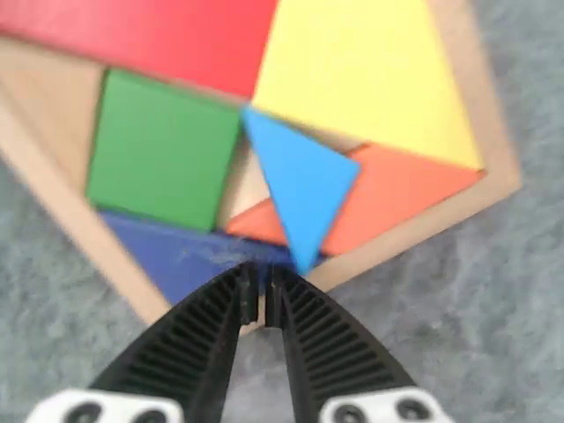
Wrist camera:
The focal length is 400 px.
Prompt: Could you tell me the width of the green square at column 159, row 150 (cm)? No need to be exact. Format: JSON
Response: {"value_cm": 4}

Prompt: Camera distance of the light blue triangle at column 300, row 181 (cm)? No need to be exact. Format: JSON
Response: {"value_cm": 11}

Prompt: Looking at this photo, what's the depth of the green square at column 159, row 150 (cm)? No need to be exact. Format: JSON
Response: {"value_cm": 11}

Prompt: Estimate, in the real 3D scene, the distance from the light blue triangle at column 300, row 181 to the green square at column 159, row 150. (in cm) No need to be exact. Format: JSON
Response: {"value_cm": 4}

